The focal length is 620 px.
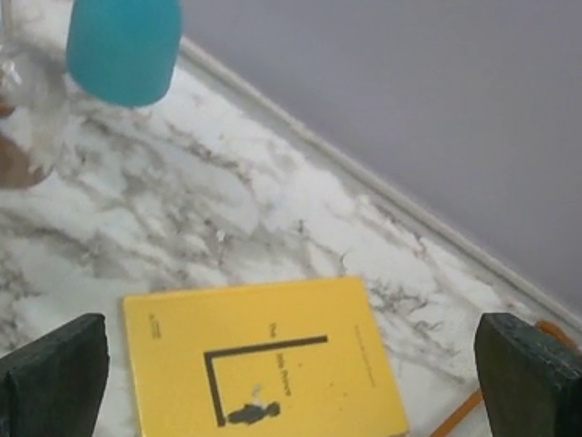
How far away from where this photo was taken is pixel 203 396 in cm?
46.6

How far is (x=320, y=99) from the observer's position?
2.147ft

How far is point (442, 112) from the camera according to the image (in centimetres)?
59.2

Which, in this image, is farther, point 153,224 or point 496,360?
point 153,224

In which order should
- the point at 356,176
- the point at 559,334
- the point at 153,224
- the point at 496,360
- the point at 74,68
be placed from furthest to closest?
1. the point at 356,176
2. the point at 559,334
3. the point at 153,224
4. the point at 74,68
5. the point at 496,360

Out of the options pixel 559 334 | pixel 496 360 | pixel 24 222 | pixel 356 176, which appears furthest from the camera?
pixel 356 176

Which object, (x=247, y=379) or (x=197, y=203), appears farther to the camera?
(x=197, y=203)

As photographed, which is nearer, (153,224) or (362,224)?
(153,224)

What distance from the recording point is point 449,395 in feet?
1.815

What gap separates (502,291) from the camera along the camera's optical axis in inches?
25.37

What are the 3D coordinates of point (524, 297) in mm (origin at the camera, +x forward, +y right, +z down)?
(650, 251, 85)

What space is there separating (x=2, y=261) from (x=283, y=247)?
0.237 m

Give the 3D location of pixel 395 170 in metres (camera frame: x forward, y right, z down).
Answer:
(0.663, 0.112, -0.051)

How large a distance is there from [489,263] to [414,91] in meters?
0.205

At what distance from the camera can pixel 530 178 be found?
23.13 inches

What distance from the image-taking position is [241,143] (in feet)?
2.077

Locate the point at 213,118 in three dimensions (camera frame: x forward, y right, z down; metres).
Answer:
(0.639, -0.078, -0.101)

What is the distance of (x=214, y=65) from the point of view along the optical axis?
682 mm

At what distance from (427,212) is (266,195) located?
0.589ft

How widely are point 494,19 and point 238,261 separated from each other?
0.985 ft

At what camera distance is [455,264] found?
0.641m

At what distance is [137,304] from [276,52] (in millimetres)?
303

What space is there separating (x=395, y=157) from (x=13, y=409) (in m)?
0.581
